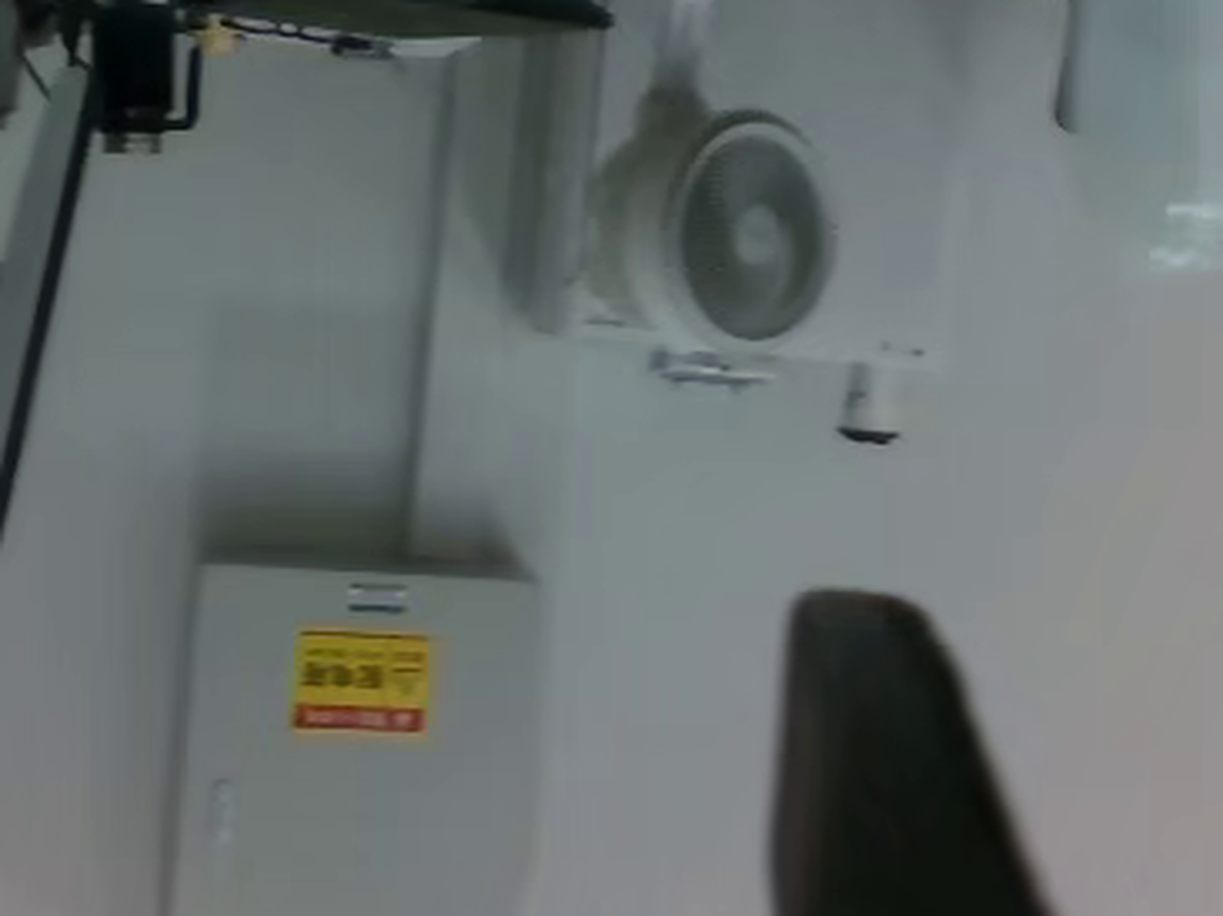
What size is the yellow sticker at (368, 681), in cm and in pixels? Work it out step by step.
Physical size ≈ 16.1 cm
Edge pixels: (292, 681), (429, 681)
Size in the image = 429 - 292 = 137 px
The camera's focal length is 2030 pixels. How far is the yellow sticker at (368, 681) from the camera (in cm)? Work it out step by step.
Depth = focal length * physical size / size in the image = 2030 * 16.1 / 137 = 238.6 cm
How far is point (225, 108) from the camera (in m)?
2.323
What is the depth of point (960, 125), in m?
2.548
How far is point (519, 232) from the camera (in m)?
2.419
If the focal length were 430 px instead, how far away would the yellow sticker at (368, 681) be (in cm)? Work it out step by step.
Depth = focal length * physical size / size in the image = 430 * 16.1 / 137 = 50.5 cm
